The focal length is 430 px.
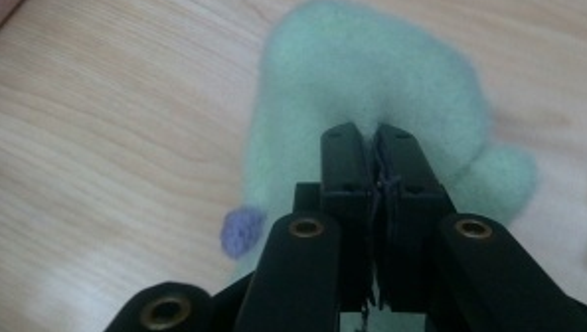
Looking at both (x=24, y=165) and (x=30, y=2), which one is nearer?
(x=24, y=165)

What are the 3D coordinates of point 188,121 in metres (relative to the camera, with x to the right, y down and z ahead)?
(-0.055, -0.024, 0.232)

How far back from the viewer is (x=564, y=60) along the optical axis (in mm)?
215

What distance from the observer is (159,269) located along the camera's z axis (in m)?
0.211

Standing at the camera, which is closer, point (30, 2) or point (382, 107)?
point (382, 107)

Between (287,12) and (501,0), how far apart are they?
122mm

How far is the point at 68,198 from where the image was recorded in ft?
0.746

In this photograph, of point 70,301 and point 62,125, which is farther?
point 62,125

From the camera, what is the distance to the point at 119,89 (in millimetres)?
243

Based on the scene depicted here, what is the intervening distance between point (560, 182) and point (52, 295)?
0.813 feet

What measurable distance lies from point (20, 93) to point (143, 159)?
0.287ft

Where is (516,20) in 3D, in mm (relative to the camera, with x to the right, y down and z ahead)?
(124, -80, 225)

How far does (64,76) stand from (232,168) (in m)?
0.116

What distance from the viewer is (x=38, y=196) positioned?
0.755 feet

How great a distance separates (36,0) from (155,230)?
0.169 meters

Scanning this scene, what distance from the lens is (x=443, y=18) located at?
0.758 ft

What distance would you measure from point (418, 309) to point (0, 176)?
238 mm

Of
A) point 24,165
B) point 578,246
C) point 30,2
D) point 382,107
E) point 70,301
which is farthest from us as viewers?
point 30,2

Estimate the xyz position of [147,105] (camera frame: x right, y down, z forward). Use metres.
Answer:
(-0.079, -0.033, 0.238)

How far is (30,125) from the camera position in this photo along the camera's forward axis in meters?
0.243

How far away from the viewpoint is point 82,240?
0.723 feet

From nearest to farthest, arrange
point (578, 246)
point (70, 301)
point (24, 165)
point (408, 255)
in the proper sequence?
point (408, 255) < point (578, 246) < point (70, 301) < point (24, 165)

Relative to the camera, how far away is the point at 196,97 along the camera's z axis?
0.773 ft
